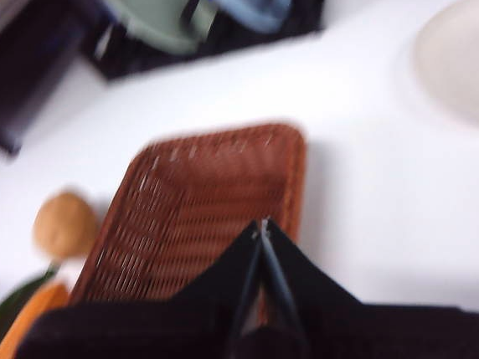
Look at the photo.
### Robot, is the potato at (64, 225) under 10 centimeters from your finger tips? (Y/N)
N

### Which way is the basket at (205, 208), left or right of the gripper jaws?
left

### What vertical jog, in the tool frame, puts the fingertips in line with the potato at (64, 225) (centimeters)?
down 13.1 centimeters

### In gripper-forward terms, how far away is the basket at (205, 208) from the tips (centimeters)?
24.1 centimeters

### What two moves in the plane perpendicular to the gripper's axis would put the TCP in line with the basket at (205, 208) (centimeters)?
left 5.9 centimeters, down 12.0 centimeters

